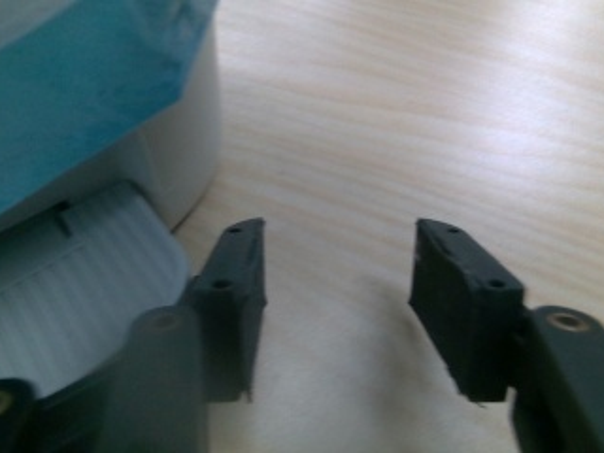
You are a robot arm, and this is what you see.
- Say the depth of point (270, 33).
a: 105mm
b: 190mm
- b: 190mm
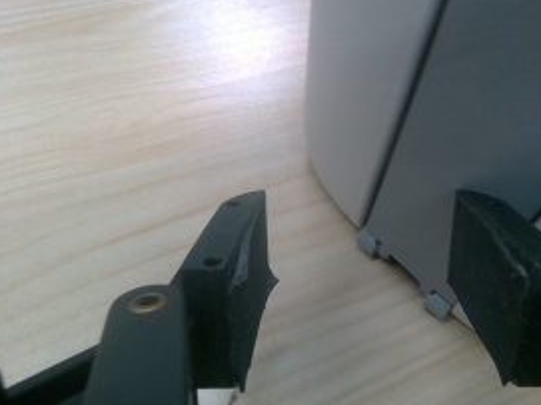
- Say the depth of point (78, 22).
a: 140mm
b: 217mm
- b: 217mm
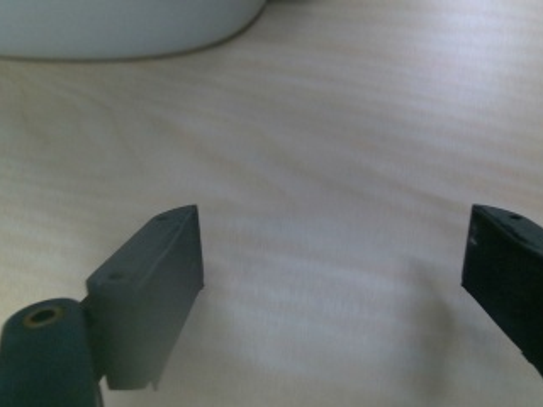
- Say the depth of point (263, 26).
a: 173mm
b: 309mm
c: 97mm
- a: 173mm
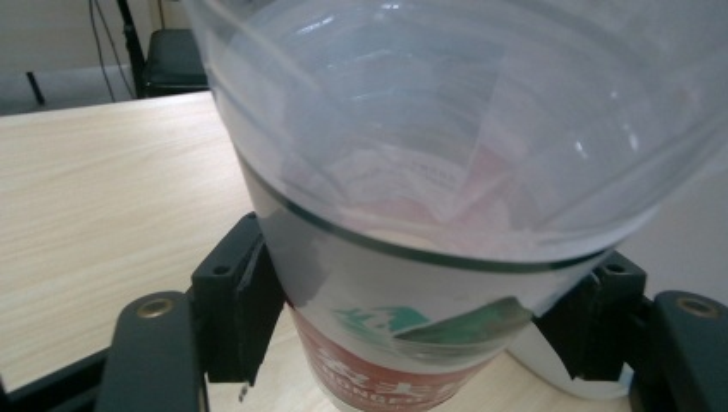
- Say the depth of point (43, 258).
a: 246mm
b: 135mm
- a: 246mm
